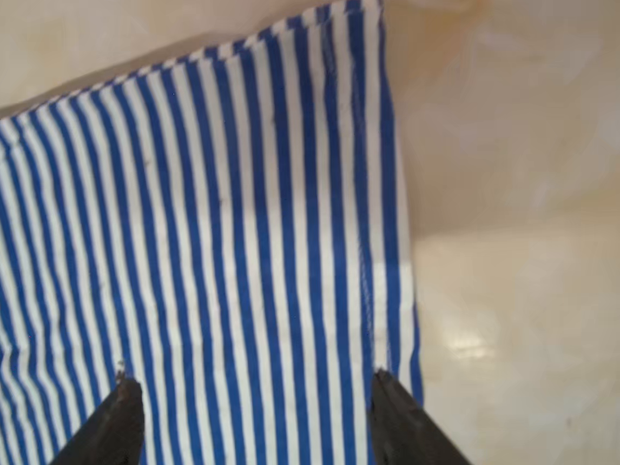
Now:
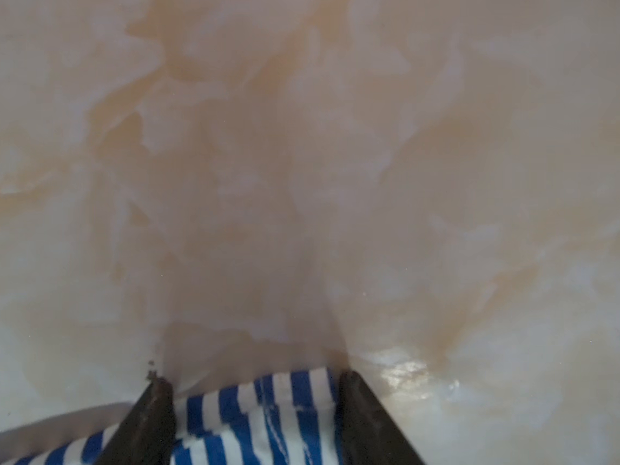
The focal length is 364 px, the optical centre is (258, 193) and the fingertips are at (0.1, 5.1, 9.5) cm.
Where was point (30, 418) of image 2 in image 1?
[141, 50]
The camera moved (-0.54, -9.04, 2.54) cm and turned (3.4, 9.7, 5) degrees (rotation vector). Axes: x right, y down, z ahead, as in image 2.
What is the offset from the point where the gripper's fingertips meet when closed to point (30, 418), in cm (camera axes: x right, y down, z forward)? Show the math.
Same point in image 1: (141, 50)
Lens distortion: small, but non-square pixels can throw off triangulation
Depth ~ 9.7 cm
Right of the camera ~ -6.1 cm
Down from the camera ~ 5.6 cm
Offset = (right, down, depth) - fingertips = (-6.1, 5.6, 9.7) - (0.1, 5.1, 9.5) = (-6.2, 0.5, 0.2) cm
Between the fingers? no
